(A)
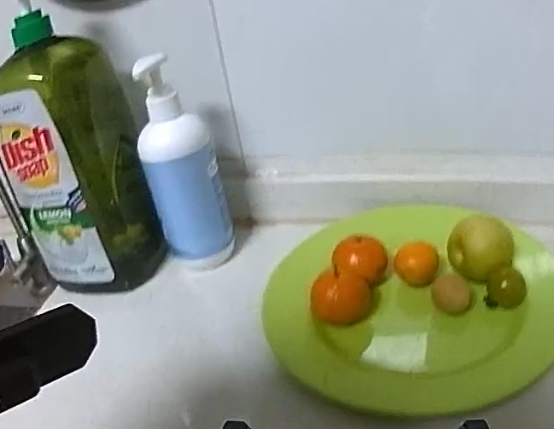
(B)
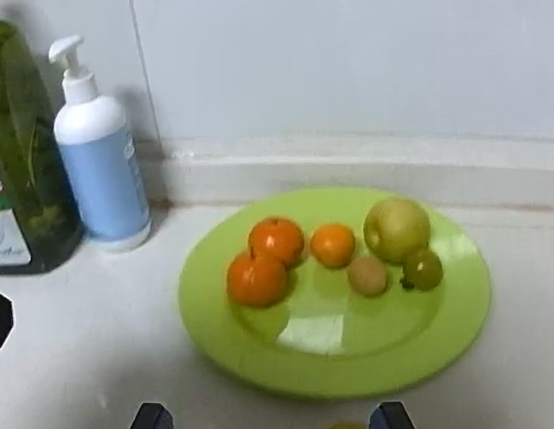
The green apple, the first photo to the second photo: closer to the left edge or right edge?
Left edge.
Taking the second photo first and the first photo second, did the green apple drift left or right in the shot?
Right.
